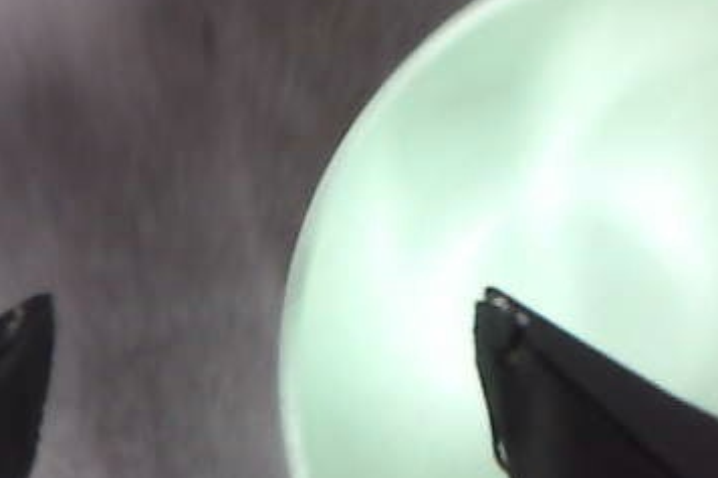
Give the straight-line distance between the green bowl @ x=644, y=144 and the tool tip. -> 123 mm.
